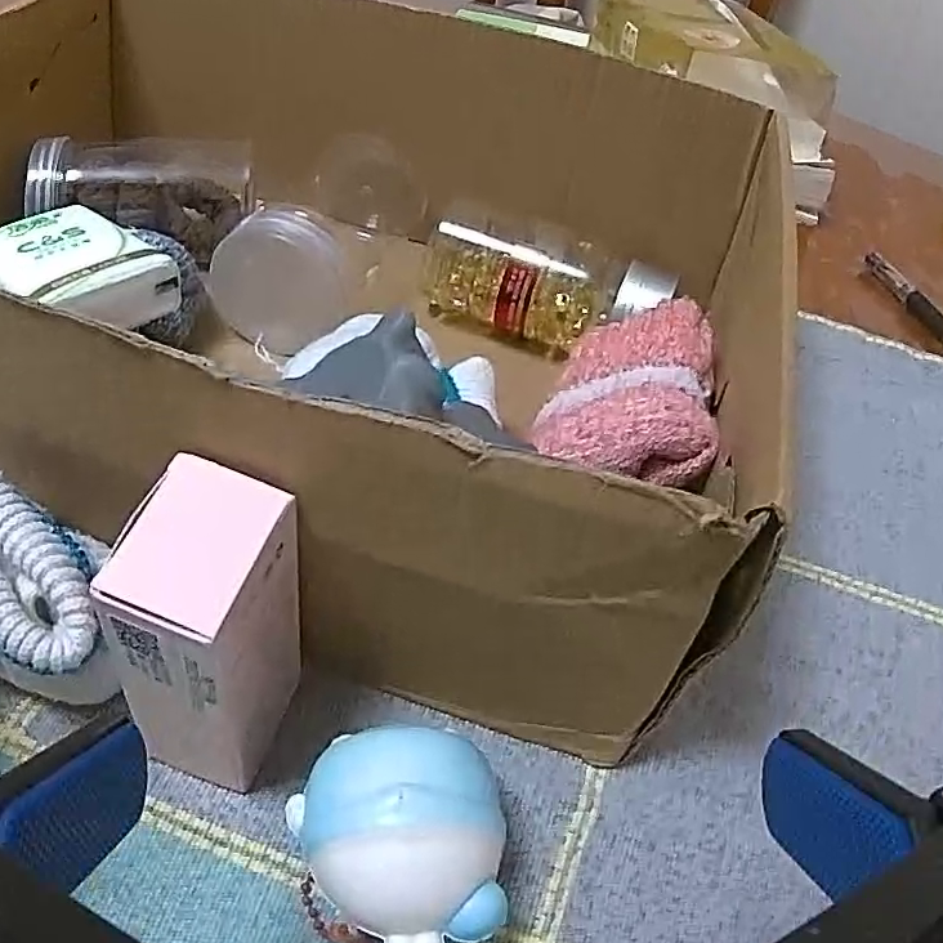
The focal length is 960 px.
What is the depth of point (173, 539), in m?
0.186
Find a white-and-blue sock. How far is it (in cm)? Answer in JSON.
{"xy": [1, 554], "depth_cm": 21.1}
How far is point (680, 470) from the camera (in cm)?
27.1
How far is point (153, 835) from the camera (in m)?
0.223
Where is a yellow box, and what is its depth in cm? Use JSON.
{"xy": [696, 25], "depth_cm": 44.9}
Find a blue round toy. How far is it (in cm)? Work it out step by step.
Location: (400, 823)
Opposite edges: (314, 887), (501, 791)
Size in pixels = sqrt((501 - 314)^2 + (887 - 791)^2) = 210 px
Physical size: about 4.6 cm
Distance from the camera = focal length * physical size / size in pixels = 960 * 4.6 / 210 = 21.0 cm
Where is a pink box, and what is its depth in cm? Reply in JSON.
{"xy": [208, 617], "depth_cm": 17.7}
